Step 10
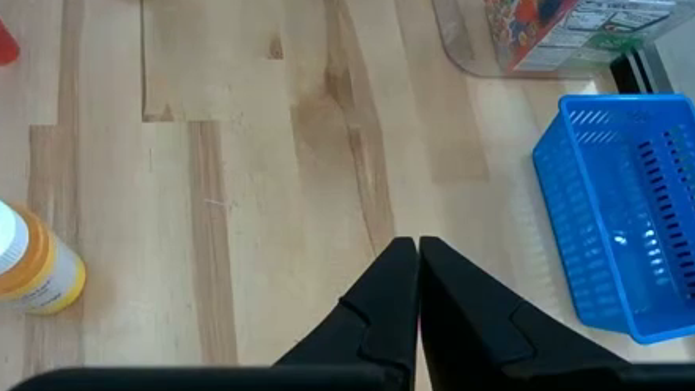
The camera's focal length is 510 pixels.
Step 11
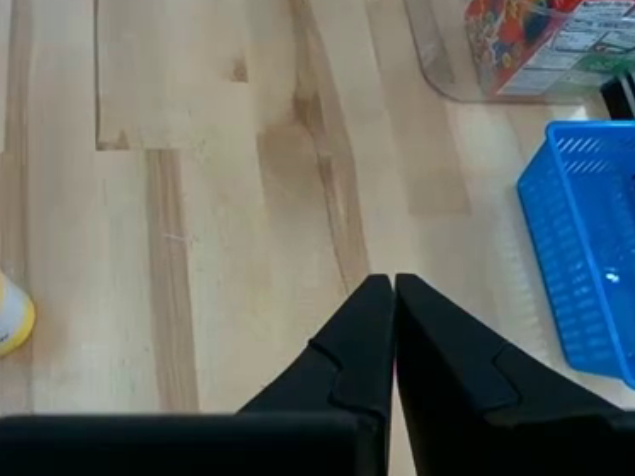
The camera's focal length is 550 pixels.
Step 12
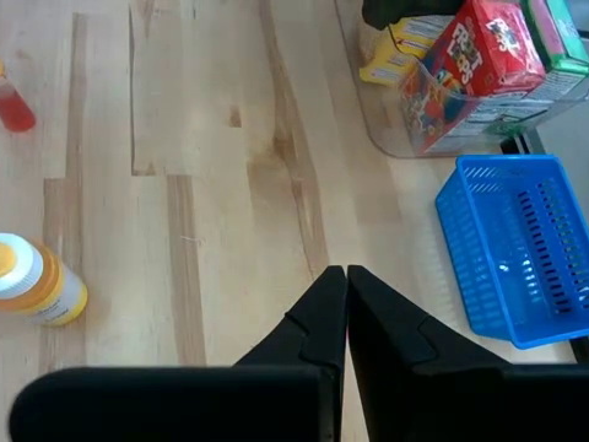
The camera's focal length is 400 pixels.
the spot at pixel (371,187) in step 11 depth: 33.9 centimeters.
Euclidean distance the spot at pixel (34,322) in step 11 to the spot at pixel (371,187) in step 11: 19.3 centimeters.
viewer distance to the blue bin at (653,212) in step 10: 36.4 centimeters.
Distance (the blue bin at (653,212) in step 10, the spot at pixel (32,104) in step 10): 41.2 centimeters.
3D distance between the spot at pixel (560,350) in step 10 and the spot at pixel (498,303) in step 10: 1.4 centimeters.
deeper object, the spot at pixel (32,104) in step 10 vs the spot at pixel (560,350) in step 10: The spot at pixel (32,104) in step 10.
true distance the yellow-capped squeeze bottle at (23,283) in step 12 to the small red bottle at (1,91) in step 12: 15.2 centimeters.
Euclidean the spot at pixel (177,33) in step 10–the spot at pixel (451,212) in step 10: 21.1 centimeters.
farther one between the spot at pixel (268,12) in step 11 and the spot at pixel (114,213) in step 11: The spot at pixel (268,12) in step 11.
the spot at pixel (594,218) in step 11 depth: 36.9 centimeters.
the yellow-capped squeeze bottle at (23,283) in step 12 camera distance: 18.5 centimeters.
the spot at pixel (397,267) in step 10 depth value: 8.9 centimeters.
